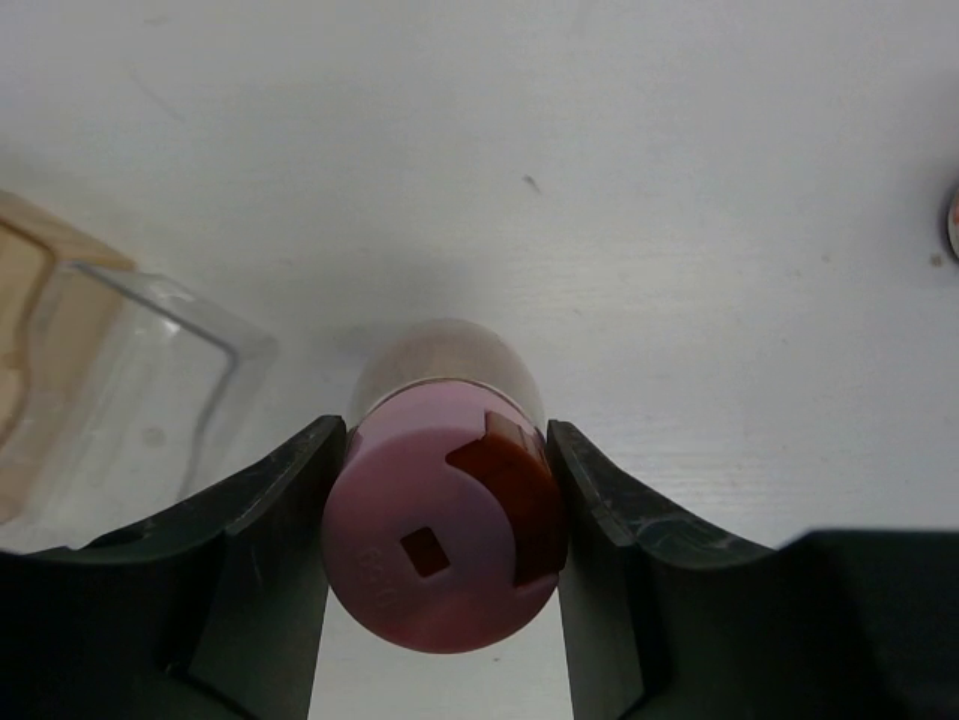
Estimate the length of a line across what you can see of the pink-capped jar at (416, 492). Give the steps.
True span ~ 4.2 cm
Opposite edges: (324, 512), (548, 465)
Span in the image = sqrt((548 - 324)**2 + (512 - 465)**2) = 229 px
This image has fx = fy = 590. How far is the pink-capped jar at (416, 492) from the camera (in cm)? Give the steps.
Distance = focal length * true span / span in the image = 590 * 4.2 / 229 = 10.8 cm
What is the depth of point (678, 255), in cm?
29.6
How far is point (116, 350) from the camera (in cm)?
30.0
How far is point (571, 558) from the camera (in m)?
0.11
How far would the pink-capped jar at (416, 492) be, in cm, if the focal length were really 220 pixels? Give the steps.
Distance = focal length * true span / span in the image = 220 * 4.2 / 229 = 4.0 cm
